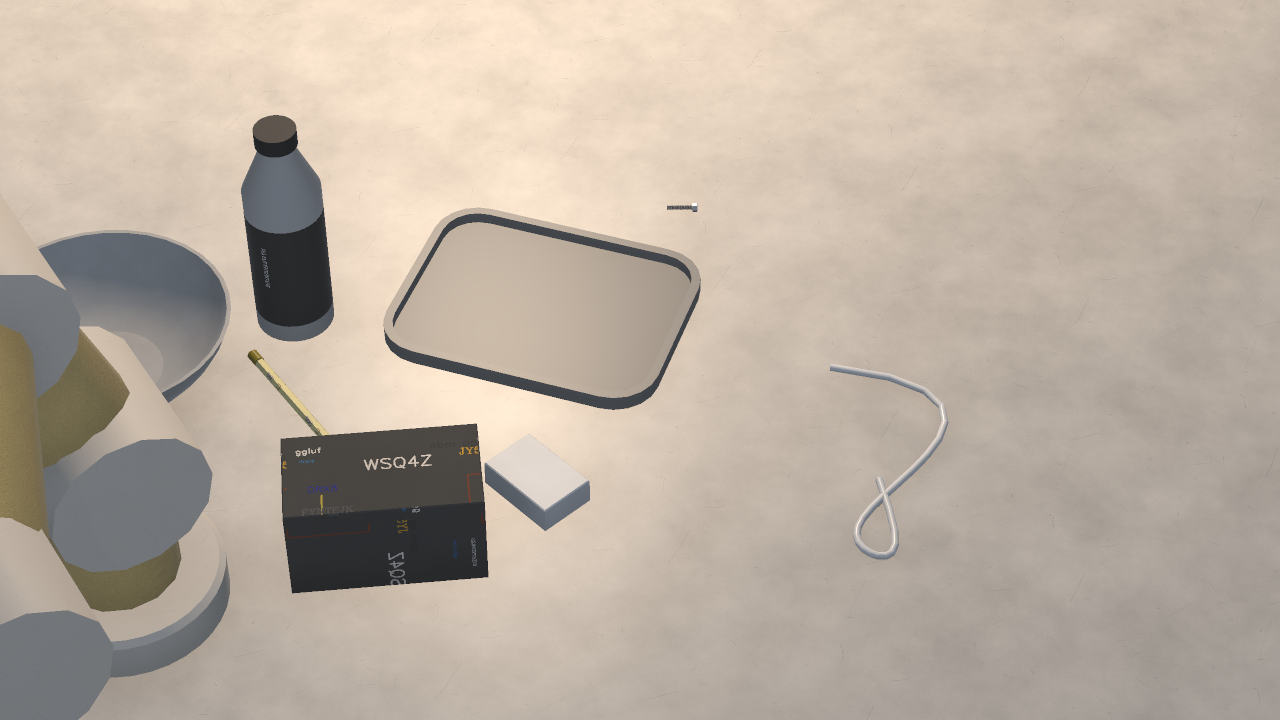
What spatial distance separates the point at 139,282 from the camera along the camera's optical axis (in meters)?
1.943

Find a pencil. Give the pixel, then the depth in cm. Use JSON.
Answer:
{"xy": [286, 393], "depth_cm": 188.7}

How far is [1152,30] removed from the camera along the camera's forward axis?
2204mm

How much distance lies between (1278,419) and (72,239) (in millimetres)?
872

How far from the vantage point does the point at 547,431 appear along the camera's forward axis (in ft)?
6.142

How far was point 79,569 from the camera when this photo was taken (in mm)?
1683

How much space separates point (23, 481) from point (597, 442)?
1.719ft

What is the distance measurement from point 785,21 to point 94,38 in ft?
1.862

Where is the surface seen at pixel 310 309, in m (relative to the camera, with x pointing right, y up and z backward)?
(-0.237, 0.036, -1.918)

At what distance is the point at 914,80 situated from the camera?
7.068ft

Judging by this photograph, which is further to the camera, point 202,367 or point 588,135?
point 588,135

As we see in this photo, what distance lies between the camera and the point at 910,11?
2.220 m

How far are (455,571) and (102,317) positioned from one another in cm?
36.3

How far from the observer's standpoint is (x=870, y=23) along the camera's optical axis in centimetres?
220.8

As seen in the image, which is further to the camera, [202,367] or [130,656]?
[202,367]

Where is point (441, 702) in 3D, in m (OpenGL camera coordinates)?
(-0.126, -0.218, -1.701)

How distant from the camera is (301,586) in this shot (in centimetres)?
176.0

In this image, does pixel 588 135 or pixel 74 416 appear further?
pixel 588 135

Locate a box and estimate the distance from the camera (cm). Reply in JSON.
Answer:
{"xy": [383, 508], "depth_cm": 171.9}
